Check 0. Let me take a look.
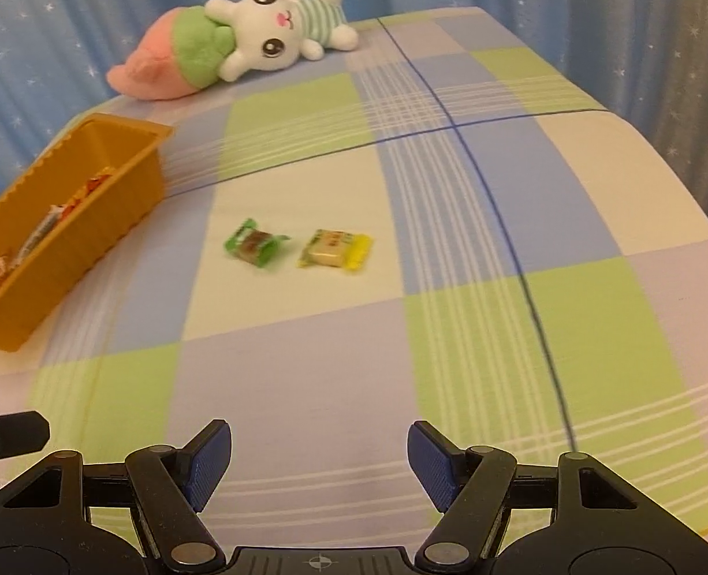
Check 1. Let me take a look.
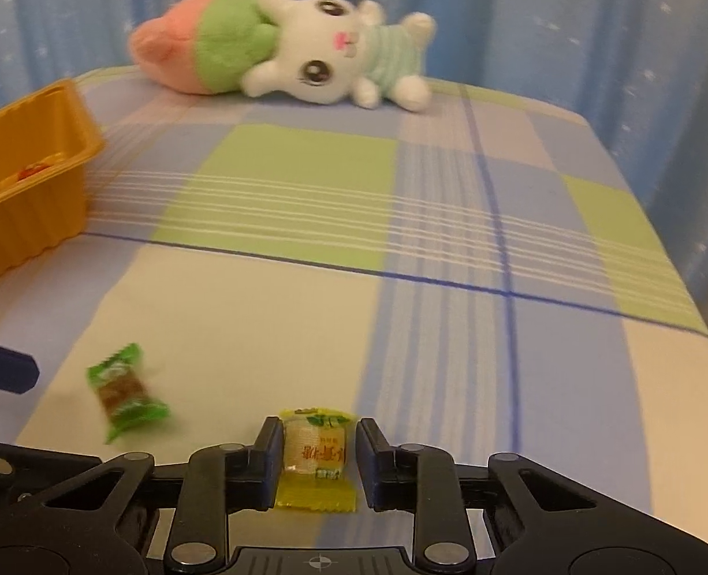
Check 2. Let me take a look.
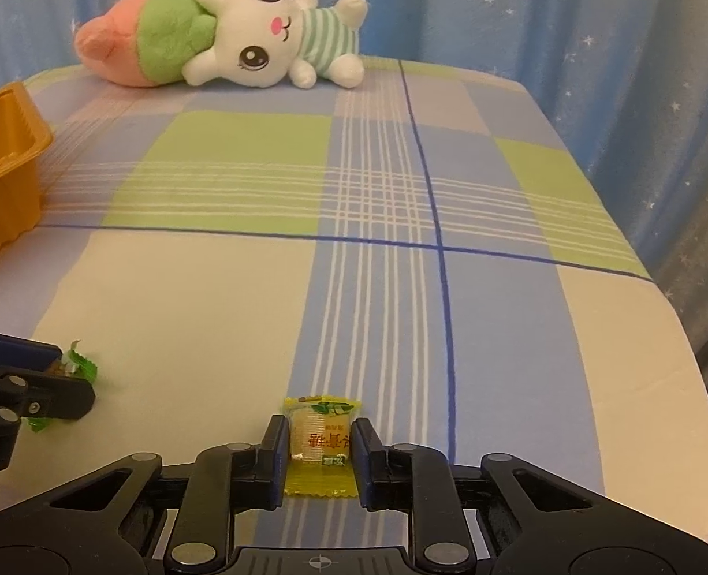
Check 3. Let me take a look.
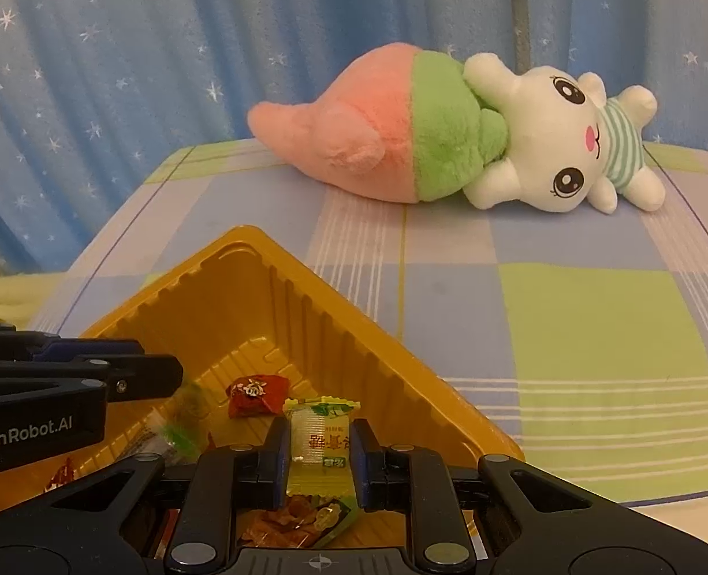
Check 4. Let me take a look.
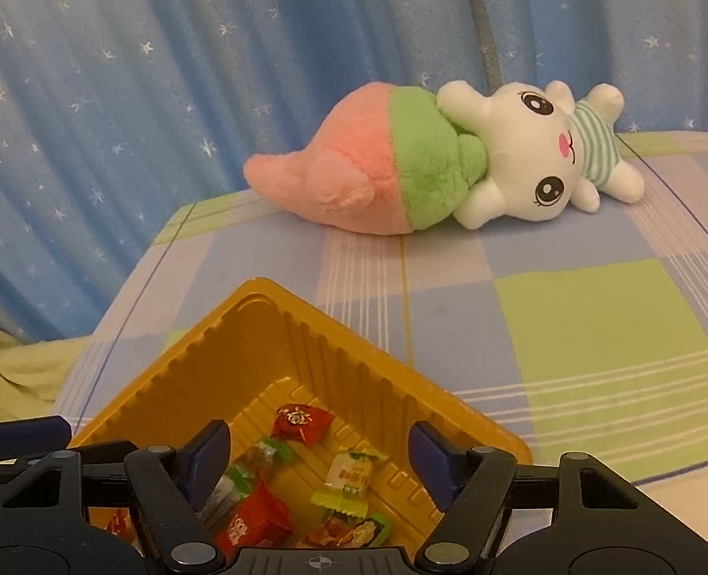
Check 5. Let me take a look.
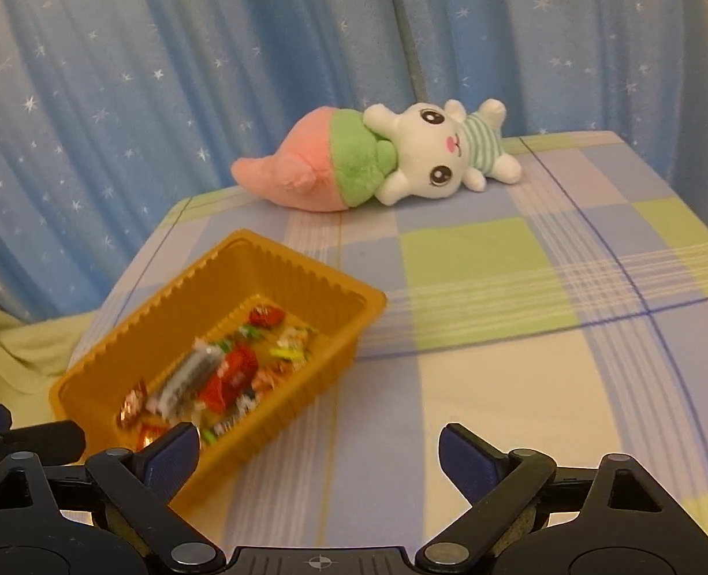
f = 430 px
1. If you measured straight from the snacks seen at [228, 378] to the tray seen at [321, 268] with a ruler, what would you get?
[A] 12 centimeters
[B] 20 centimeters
[A]
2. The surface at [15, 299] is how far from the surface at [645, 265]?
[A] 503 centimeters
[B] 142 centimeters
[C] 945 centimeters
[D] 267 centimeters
[B]
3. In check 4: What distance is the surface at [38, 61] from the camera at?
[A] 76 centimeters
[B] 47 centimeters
[B]
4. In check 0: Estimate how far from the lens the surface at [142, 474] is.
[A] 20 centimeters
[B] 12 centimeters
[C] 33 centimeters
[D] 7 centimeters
[D]
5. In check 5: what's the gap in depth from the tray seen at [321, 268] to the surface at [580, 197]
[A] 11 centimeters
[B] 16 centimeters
[A]
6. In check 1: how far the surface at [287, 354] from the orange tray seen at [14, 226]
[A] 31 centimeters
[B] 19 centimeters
[B]
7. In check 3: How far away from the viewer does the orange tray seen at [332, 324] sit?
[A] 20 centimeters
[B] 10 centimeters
[A]
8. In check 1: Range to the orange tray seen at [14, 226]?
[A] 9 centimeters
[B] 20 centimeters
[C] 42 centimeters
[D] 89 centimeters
[B]
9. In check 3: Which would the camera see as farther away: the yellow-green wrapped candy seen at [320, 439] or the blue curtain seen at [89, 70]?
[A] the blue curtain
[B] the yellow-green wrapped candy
[A]
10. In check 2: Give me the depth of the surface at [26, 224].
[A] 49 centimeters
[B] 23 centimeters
[B]
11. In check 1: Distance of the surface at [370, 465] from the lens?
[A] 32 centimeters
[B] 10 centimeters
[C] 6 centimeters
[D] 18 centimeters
[B]
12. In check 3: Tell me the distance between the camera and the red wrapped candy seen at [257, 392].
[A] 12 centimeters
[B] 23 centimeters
[B]
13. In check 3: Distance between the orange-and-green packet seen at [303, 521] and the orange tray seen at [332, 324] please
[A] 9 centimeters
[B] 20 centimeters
[A]
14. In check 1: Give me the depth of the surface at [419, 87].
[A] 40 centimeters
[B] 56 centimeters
[A]
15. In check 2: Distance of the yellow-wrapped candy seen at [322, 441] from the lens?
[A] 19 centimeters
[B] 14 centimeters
[B]
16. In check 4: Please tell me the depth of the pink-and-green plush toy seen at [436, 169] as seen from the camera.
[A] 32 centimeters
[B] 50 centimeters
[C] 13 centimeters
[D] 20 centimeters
[A]
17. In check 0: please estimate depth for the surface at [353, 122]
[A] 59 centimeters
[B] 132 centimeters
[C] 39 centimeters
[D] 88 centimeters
[C]
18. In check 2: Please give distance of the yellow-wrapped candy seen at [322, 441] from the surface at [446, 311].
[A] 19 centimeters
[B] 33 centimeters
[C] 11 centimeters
[C]
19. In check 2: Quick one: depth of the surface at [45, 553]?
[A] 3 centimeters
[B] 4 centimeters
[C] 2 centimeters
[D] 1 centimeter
[B]
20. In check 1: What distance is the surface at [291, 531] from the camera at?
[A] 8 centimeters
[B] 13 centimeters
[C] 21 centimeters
[B]
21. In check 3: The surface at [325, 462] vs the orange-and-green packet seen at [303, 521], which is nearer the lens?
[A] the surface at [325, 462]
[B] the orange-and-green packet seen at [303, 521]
[A]
